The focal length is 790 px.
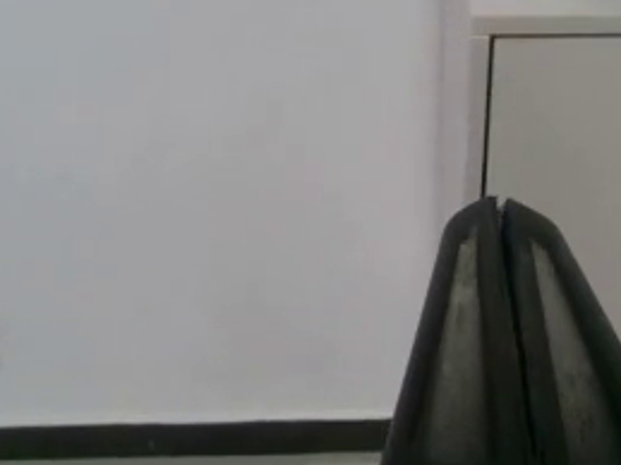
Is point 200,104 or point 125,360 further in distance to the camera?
point 125,360

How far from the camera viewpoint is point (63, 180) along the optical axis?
0.718 meters

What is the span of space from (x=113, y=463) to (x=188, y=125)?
1.545 ft

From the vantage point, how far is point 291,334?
81.7 centimetres

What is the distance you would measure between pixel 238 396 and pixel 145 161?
0.310 metres

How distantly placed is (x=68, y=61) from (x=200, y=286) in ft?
0.799

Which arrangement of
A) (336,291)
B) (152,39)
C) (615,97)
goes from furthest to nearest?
(336,291) > (152,39) > (615,97)

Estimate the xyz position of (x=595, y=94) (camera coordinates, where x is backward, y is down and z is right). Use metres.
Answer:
(-0.346, -0.064, 0.131)

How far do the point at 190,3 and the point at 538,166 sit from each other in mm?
337

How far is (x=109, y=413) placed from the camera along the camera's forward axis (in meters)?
0.916

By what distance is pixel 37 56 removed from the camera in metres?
0.648

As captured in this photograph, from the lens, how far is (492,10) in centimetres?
32.8

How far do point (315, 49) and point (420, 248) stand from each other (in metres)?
0.202

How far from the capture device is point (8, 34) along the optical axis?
0.639 m

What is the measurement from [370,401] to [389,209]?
27.3cm

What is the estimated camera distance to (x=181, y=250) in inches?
29.83

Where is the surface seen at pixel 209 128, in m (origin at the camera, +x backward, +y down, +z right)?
(-0.674, -0.086, -0.080)

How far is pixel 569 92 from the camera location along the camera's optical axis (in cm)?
34.7

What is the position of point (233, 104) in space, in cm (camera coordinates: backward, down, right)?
(-65.7, -10.4, -5.9)

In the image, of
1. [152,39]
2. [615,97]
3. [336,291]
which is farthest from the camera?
[336,291]

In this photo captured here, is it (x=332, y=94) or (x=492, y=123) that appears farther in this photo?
(x=332, y=94)

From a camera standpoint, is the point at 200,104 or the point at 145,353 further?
the point at 145,353

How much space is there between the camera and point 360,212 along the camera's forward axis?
2.330ft
